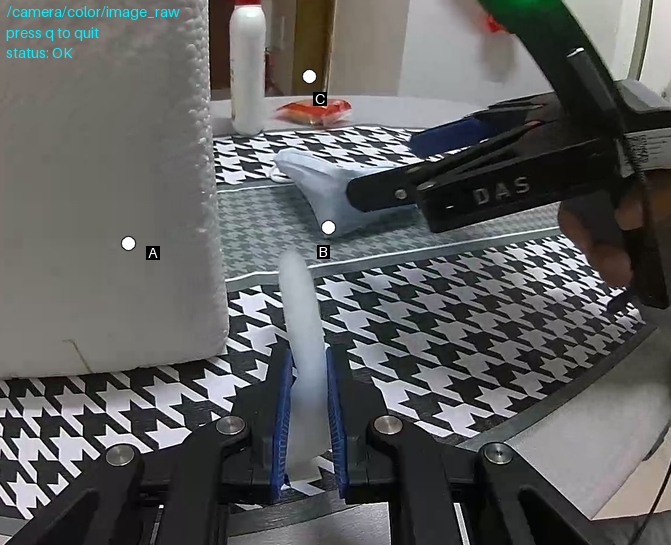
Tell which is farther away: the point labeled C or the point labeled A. The point labeled C
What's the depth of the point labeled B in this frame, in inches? 9.5 in
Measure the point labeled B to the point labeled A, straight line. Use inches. 5.8 in
